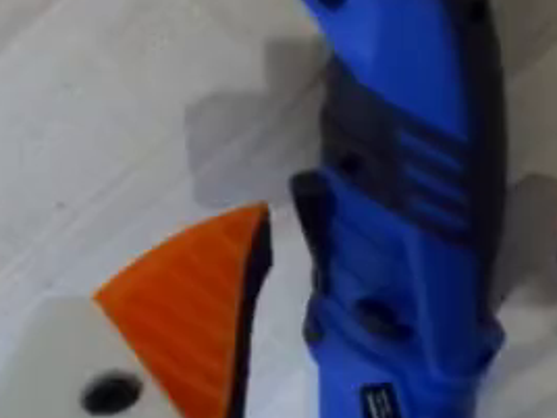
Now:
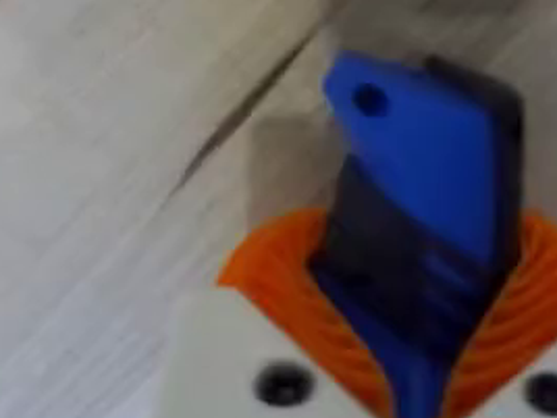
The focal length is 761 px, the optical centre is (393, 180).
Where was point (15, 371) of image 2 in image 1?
[135, 237]
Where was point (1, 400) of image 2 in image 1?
[118, 263]
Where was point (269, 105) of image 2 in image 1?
hidden
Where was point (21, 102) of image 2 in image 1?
out of view
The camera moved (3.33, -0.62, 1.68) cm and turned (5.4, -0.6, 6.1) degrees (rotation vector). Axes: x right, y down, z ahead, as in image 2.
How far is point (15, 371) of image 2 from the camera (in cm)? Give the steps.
In image 1: (135, 237)
Lens distortion: small
Corrected for the turn = (135, 237) rotated by (-5.4, 0.6, -6.1) degrees = (152, 337)
Parallax in x = 152 − 15 = 137 px
Pixels from centre = 152 − 393 = -241 px
Depth = (focal length × move right − pixels from centre × move ahead) / parallax = (761 × 3.33 − (-241) × 1.68) / 137 = (2534.13 − (-404.88)) / 137 = 2939.01 / 137 = 21.5 cm
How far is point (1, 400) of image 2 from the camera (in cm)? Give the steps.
In image 1: (118, 263)
Lens distortion: small
Corrected for the turn = (118, 263) rotated by (-5.4, 0.6, -6.1) degrees = (137, 365)
Parallax in x = 137 − 1 = 136 px
Pixels from centre = 137 − 393 = -256 px
Depth = (focal length × move right − pixels from centre × move ahead) / parallax = (761 × 3.33 − (-256) × 1.68) / 136 = (2534.13 − (-430.08)) / 136 = 2964.21 / 136 = 21.8 cm
